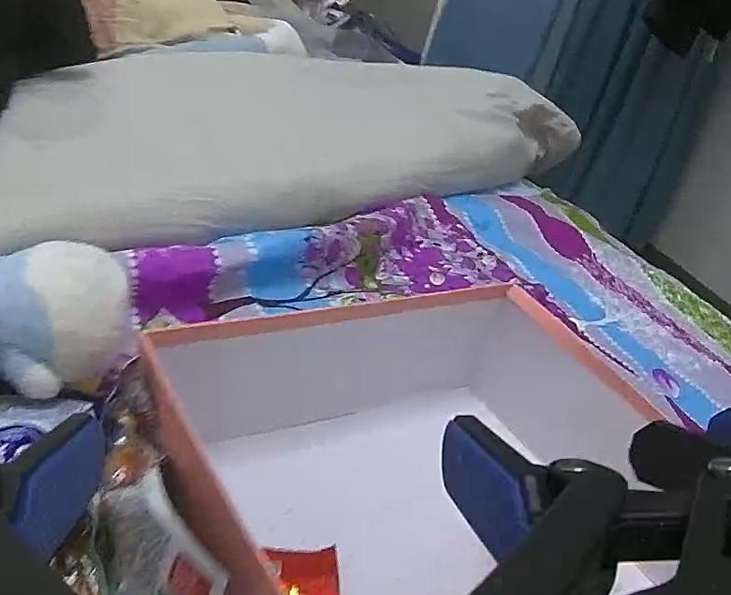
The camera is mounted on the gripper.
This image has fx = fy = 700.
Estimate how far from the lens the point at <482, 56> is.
193 cm
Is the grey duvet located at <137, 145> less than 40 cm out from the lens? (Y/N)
N
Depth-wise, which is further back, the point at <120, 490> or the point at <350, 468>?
The point at <350, 468>
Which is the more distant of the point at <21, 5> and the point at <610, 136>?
The point at <610, 136>
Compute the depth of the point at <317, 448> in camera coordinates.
54 cm
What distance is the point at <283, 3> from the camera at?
162 cm
